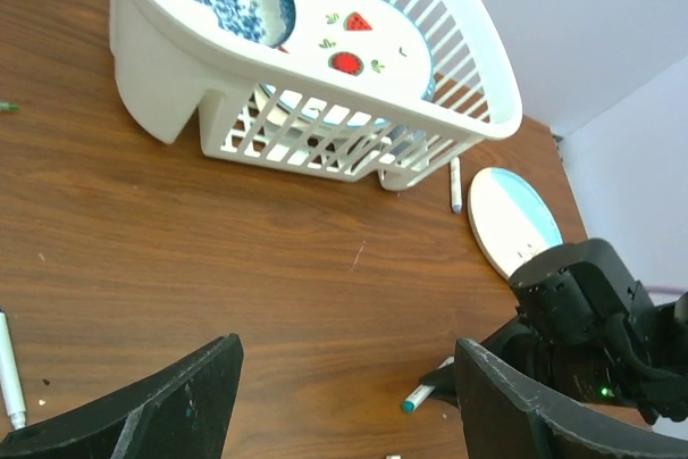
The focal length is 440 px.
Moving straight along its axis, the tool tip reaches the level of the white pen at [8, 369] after 6.2 centimeters.
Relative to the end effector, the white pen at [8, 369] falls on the left.
